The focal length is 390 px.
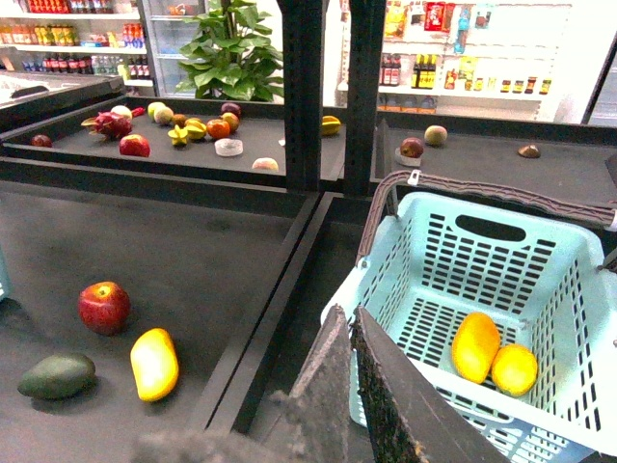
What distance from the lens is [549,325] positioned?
0.561m

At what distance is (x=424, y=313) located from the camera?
0.667 metres

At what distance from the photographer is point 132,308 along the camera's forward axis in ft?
2.232

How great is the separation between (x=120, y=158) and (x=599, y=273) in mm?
1136

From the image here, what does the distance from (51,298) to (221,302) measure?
0.317m

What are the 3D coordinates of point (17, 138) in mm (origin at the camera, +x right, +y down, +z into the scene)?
(-997, -339, 1309)

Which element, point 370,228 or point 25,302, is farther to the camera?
point 25,302

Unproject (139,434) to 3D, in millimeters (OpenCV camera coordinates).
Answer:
(-212, 248, 480)

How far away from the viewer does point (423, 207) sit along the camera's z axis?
648 mm

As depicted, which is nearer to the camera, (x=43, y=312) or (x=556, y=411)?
(x=556, y=411)

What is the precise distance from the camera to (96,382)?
1.794 ft

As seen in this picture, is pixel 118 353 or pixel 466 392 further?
pixel 118 353

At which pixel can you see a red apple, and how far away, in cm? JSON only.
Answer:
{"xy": [103, 307], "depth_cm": 59.6}

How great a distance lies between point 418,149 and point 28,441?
1228 millimetres

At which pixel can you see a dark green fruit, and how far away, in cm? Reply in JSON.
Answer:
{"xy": [58, 375], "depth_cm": 51.5}

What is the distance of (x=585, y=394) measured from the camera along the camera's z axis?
396 millimetres

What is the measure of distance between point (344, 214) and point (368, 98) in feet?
0.896

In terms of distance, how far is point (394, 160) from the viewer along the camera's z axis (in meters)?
1.319

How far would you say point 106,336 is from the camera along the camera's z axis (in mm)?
623
